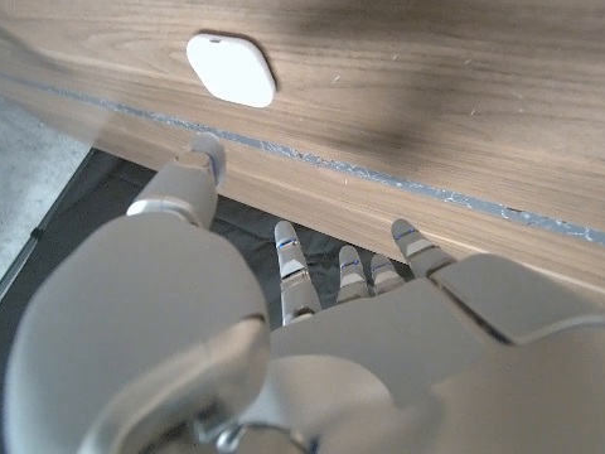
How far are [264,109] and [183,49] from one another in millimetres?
70

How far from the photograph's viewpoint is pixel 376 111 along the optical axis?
7.41 inches

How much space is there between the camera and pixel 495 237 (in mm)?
261

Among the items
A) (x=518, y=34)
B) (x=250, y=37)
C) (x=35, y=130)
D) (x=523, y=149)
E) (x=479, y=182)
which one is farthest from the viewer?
(x=35, y=130)

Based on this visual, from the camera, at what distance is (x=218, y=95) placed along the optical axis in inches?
9.58

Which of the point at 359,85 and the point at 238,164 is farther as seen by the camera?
the point at 238,164

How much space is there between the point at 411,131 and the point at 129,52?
25.6 centimetres

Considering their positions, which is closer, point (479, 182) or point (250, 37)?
point (250, 37)

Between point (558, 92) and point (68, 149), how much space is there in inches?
42.94

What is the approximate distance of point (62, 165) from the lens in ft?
2.793

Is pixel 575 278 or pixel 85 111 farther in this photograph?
pixel 85 111

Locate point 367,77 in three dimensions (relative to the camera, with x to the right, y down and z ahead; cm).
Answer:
(3.9, -8.2, 16.7)

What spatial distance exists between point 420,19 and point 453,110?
0.175 ft

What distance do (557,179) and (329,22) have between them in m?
0.162

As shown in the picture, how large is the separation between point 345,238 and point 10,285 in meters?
0.910

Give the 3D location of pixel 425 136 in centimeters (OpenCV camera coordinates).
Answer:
(8.3, -5.6, 18.7)

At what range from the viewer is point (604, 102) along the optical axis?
0.393ft

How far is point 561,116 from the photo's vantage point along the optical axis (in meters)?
0.134

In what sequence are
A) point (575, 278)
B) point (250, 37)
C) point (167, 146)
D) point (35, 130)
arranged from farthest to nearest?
point (35, 130) > point (167, 146) > point (575, 278) > point (250, 37)

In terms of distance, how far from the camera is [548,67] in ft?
0.389

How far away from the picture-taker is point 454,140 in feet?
0.587

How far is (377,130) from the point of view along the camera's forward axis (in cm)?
20.3

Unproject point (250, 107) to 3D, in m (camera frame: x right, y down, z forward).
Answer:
(-0.046, -0.097, 0.254)
